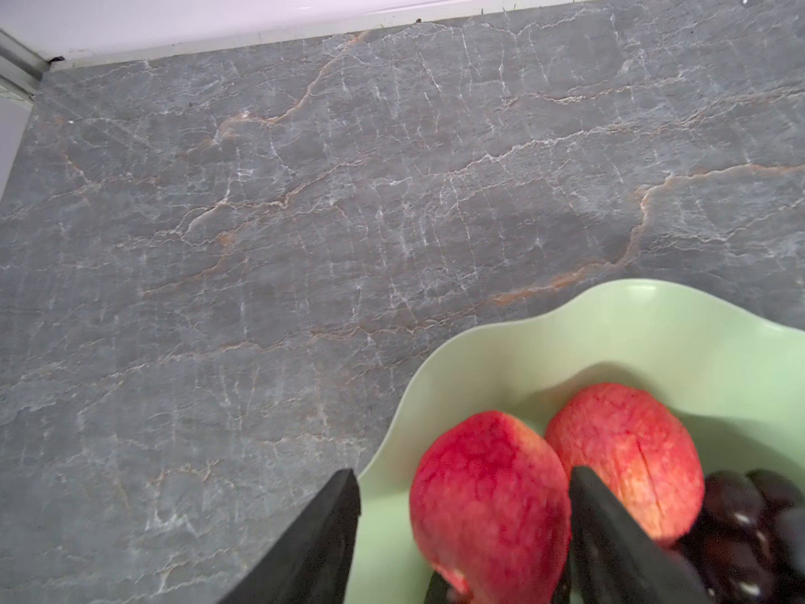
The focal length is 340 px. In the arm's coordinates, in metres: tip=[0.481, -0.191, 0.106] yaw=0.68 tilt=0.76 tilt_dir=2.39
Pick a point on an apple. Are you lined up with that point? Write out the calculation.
Apple: at (489, 507)
Where the gripper would land if lowered straight down: (450, 493)
Error right in the picture: about 0.011 m
Error up in the picture: about -0.002 m
Picture right, in the arm's axes = (cos(yaw), sin(yaw)) = (cos(0.68), sin(0.68)) = (0.778, 0.629)
Picture up, in the arm's axes = (-sin(yaw), cos(yaw)) = (-0.629, 0.778)
Move = error right * picture right + error up * picture up = 0.011 * (0.778, 0.629) + (-0.002) * (-0.629, 0.778) = (0.010, 0.005) m
Goal = tip + move = (0.481, -0.191) + (0.010, 0.005) = (0.491, -0.186) m
Length of the move = sqrt(0.010^2 + 0.005^2) = 0.011 m
Lined up (within 0.02 m)? 0.011 < 0.02, so yes
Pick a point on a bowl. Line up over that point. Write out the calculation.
Bowl: at (646, 323)
Where the gripper would land if lowered straight down: (450, 493)
Error right in the picture: about 0.072 m
Error up in the picture: about 0.049 m
Picture right, in the arm's axes = (cos(yaw), sin(yaw)) = (cos(0.68), sin(0.68)) = (0.778, 0.629)
Picture up, in the arm's axes = (-sin(yaw), cos(yaw)) = (-0.629, 0.778)
Move = error right * picture right + error up * picture up = 0.072 * (0.778, 0.629) + 0.049 * (-0.629, 0.778) = (0.025, 0.083) m
Goal = tip + move = (0.481, -0.191) + (0.025, 0.083) = (0.506, -0.108) m
Length of the move = sqrt(0.025^2 + 0.083^2) = 0.087 m
Lined up already (within 0.02 m)? 0.087 >= 0.02, so no
